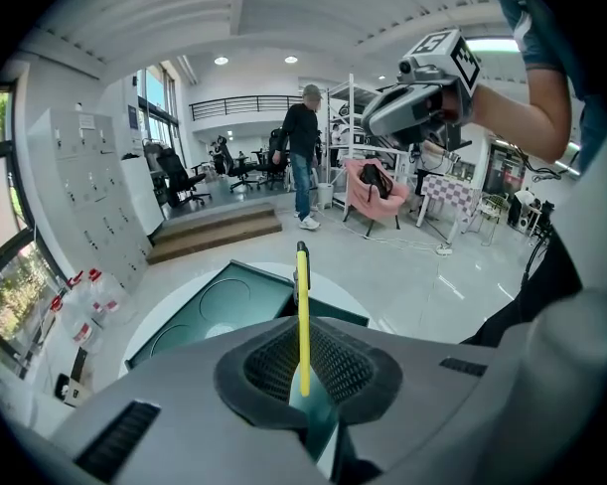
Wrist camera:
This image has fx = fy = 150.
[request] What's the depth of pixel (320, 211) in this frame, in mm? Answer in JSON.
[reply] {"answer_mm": 2751}
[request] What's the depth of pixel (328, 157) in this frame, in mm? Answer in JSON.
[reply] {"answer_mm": 2553}
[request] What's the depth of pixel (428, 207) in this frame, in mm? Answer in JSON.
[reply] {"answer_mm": 2533}
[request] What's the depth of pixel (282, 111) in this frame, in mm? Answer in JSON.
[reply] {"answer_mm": 4720}
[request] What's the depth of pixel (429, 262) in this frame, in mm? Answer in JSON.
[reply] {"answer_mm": 1413}
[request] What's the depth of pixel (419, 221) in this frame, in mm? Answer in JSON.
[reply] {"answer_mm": 2081}
